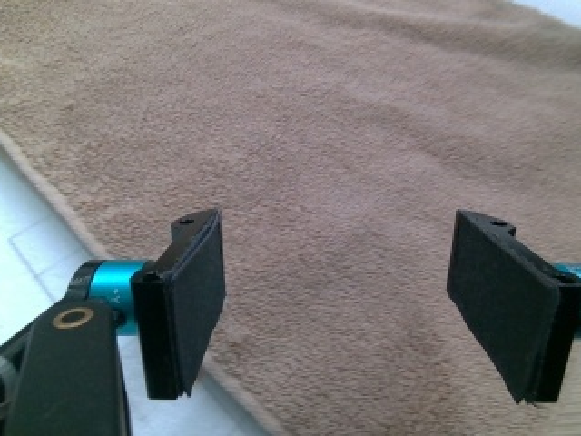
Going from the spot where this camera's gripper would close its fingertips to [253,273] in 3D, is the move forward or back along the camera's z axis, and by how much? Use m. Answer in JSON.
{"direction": "forward", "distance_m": 0.043}

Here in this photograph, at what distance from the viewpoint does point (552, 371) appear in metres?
0.07

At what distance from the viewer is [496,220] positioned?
94 millimetres

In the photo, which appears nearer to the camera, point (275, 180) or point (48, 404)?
point (48, 404)

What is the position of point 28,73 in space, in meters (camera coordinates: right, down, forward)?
(-0.145, -0.080, 0.219)

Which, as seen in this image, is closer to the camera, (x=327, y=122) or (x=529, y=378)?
(x=529, y=378)

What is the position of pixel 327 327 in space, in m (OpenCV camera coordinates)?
(0.014, 0.040, 0.144)

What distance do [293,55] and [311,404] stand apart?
203mm

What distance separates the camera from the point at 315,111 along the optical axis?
216mm

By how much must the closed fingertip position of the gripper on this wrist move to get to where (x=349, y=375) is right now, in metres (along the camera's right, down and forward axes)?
(0.007, 0.047, 0.022)

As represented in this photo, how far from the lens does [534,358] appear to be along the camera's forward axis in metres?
0.07

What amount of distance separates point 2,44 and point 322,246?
226 millimetres

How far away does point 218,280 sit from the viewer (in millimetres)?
95

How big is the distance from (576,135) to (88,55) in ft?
0.94

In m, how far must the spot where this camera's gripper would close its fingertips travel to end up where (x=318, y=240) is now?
0.05

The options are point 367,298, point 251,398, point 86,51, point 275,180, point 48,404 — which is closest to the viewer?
point 48,404

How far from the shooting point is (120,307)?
2.99 inches

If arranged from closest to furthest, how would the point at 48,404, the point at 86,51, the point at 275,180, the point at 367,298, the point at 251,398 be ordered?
1. the point at 48,404
2. the point at 251,398
3. the point at 367,298
4. the point at 275,180
5. the point at 86,51

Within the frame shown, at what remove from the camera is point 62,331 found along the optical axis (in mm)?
62

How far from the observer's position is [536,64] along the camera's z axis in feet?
0.86

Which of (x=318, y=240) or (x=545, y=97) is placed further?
(x=545, y=97)

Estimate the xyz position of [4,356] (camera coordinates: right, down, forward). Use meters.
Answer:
(-0.045, 0.022, 0.062)

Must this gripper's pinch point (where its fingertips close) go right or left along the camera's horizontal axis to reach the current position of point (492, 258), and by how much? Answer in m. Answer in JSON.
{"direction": "right", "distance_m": 0.031}

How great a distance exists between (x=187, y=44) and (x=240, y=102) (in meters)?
0.07

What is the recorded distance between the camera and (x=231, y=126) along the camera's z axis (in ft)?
0.67

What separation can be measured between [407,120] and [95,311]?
19.3 cm

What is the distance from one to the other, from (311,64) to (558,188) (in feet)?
0.51
